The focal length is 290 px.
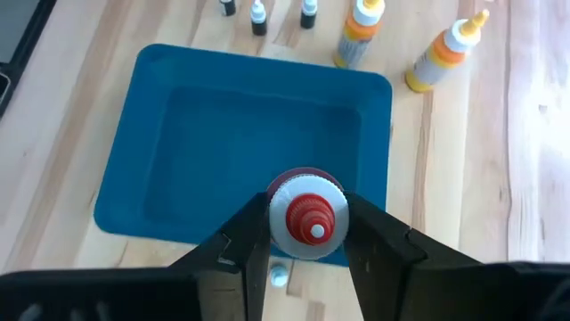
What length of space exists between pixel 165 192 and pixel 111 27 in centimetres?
22.2

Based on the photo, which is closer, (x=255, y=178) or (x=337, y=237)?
(x=337, y=237)

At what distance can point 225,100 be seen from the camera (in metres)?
0.344

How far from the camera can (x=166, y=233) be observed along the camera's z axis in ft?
1.003

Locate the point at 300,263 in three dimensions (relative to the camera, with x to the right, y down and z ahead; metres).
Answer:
(0.018, 0.109, 0.306)

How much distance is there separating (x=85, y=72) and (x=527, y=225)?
21.41 inches

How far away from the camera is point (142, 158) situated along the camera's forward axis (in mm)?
312

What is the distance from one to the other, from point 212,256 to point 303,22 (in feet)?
1.179

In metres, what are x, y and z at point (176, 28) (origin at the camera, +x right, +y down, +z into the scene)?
(-0.134, -0.164, 0.362)

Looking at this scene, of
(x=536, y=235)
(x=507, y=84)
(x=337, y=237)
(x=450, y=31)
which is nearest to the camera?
(x=337, y=237)

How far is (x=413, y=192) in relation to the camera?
0.327 m

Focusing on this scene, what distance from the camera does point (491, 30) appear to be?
1.254 feet

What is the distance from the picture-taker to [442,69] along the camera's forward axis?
0.307 meters

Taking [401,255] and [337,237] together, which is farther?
[337,237]

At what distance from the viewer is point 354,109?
344 millimetres

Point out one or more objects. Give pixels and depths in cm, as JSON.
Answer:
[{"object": "red-capped bottle", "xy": [308, 217], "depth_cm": 8.9}]

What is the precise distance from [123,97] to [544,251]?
509 millimetres

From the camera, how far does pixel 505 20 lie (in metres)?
0.387
